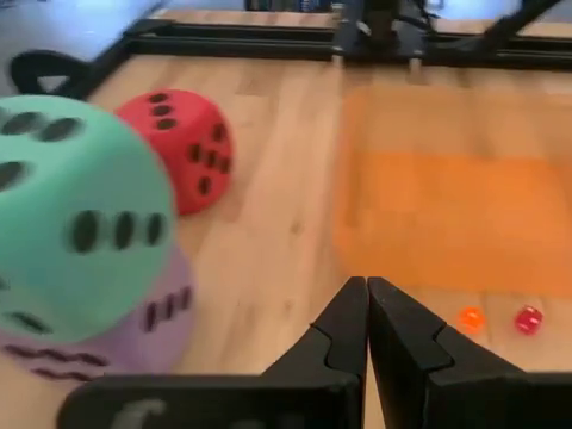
Operator: Is the closest approach of the TCP's axis to the teal cube @ (63, 219) within 0.05 metres? Answer yes or no.
Robot: No
Operator: How far do the fingertips need to slide left or right to match up with the small dice @ (174, 118)? Answer in metres. Reply in plain English.
Robot: The TCP must translate sideways to align with the small dice @ (174, 118), by 0.136 metres to the left.
Operator: How far must you still advance to be level with the teal cube @ (63, 219)? Answer in metres. Reply in plain English.
Robot: Along the tool axis, the teal cube @ (63, 219) sits beyond the tool tip by 0.029 metres.
Operator: up or down in the picture so the gripper points at the small dice @ (174, 118)
Reply in plain English.
Robot: In the wrist camera frame, the gripper points at the small dice @ (174, 118) by going up.
